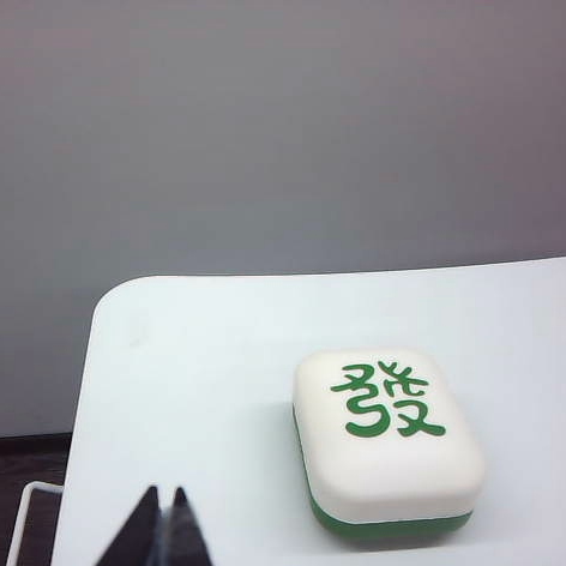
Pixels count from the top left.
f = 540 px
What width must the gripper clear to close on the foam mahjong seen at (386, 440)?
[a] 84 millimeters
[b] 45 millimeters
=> a
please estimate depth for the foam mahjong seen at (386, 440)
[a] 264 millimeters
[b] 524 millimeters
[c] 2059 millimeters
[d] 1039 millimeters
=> a
